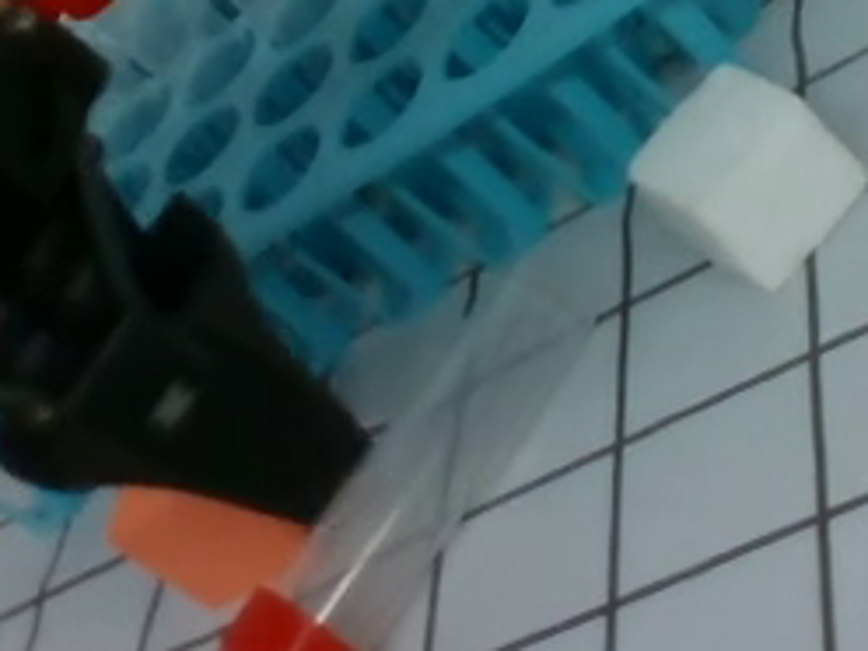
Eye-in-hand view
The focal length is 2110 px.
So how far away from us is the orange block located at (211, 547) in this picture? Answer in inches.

Approximately 18.2 in.

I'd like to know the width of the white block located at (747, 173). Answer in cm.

Maybe 3.9 cm.

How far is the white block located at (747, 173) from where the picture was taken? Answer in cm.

The white block located at (747, 173) sits about 40.9 cm away.

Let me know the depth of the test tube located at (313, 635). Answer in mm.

The camera is 418 mm from the test tube located at (313, 635).

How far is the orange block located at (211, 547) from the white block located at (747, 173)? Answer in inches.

It comes to 5.8 in.

